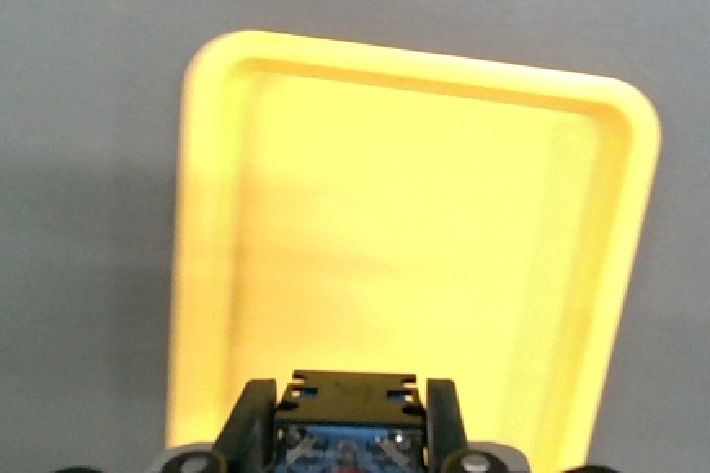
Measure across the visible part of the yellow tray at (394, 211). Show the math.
True size ~ 26.7 cm
Edges: (176, 234), (626, 277)
Apparent size = sqrt((626 - 176)**2 + (277 - 234)**2) = 452 px
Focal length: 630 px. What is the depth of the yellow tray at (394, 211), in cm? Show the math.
Distance from the camera = focal length * true size / apparent size = 630 * 26.7 / 452 = 37.2 cm
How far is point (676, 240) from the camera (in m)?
0.399
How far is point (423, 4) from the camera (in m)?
0.365
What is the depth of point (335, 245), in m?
0.397
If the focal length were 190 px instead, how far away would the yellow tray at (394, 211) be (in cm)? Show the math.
Distance from the camera = focal length * true size / apparent size = 190 * 26.7 / 452 = 11.2 cm
